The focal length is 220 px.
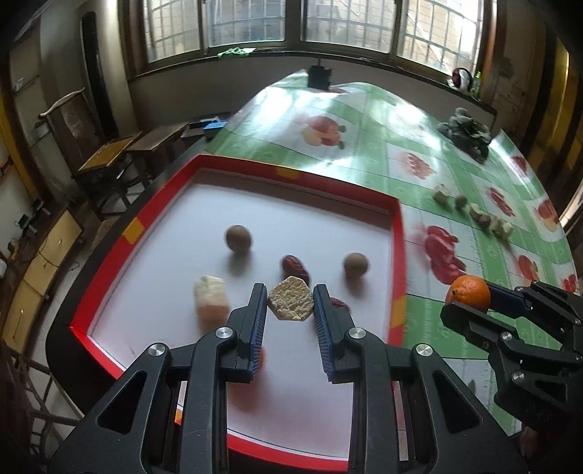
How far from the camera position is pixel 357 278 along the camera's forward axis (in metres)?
0.20

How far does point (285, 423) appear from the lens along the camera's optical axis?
11.9cm

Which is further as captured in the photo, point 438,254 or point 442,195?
point 442,195

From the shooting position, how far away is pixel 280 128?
0.35 m

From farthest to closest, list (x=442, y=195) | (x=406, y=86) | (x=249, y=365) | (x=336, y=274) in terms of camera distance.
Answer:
1. (x=406, y=86)
2. (x=442, y=195)
3. (x=336, y=274)
4. (x=249, y=365)

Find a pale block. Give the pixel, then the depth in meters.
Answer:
(211, 303), 0.149 meters

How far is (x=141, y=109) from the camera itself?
52.55 inches

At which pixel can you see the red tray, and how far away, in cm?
(292, 172), 25.4 cm

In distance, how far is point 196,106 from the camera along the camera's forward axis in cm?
133.0

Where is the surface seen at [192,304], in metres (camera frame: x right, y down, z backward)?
(-0.082, 0.056, -0.173)

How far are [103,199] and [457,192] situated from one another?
6.605ft

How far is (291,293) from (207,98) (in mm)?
1638

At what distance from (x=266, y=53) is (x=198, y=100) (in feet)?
1.96

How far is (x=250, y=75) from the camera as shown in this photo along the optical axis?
1131 millimetres

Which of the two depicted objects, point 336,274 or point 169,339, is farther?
point 336,274

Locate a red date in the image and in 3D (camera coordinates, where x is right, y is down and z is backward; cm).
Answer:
[294,268], at (0.5, 2.4, -18.2)

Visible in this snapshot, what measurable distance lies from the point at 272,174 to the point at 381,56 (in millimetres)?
1381

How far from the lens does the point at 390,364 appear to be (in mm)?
64

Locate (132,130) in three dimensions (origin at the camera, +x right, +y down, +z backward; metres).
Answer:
(-1.261, -0.872, -1.336)

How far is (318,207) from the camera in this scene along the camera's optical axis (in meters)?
0.25
